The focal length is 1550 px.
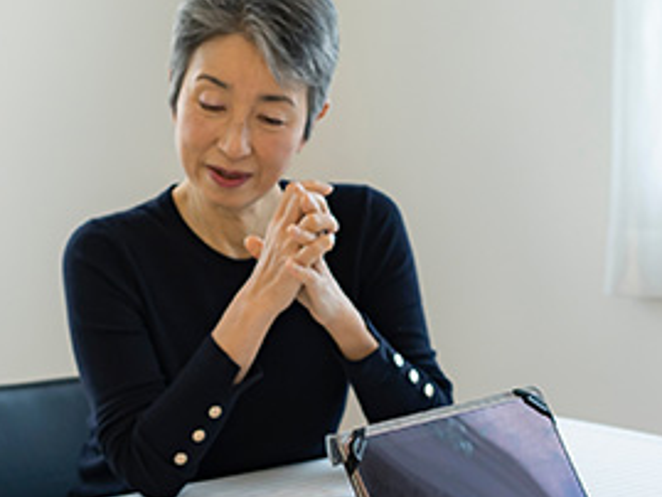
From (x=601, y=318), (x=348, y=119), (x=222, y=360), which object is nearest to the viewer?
(x=222, y=360)

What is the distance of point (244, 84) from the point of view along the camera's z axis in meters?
2.31

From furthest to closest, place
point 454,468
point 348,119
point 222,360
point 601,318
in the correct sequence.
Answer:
point 348,119 → point 601,318 → point 222,360 → point 454,468

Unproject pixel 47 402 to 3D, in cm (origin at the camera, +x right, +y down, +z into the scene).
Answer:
(-46, 25, 252)

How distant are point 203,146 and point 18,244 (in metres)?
1.71

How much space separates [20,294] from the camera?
3955 mm

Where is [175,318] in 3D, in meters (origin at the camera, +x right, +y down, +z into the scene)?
(-0.23, 0.11, 2.35)

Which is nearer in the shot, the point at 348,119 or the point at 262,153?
the point at 262,153

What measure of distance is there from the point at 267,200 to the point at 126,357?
41cm

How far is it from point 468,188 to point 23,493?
1773 mm

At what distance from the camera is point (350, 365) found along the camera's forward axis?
230 centimetres

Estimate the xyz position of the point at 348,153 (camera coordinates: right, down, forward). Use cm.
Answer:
(5, -26, 427)

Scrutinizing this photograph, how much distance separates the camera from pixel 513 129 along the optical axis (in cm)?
377

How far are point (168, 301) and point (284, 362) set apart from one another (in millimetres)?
199

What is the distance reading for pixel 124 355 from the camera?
2250 mm

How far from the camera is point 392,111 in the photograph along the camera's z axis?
410 centimetres

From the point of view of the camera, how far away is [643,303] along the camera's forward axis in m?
3.50

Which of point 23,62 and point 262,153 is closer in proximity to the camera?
point 262,153

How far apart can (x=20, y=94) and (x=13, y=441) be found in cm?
165

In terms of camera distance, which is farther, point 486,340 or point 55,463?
point 486,340

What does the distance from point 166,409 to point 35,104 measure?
201cm

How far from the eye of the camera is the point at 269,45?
230 cm

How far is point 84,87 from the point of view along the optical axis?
159 inches
